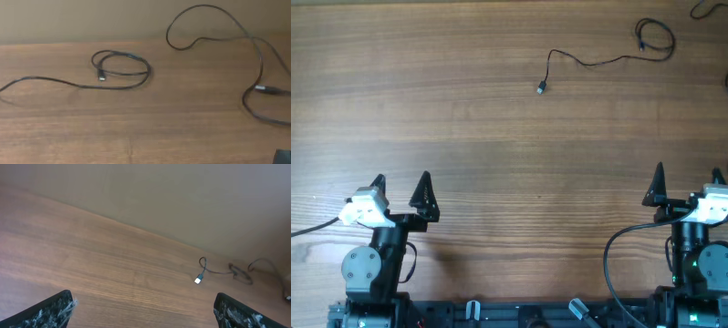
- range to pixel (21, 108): 431 mm
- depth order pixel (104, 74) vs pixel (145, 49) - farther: pixel (145, 49)
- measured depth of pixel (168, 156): 370 mm
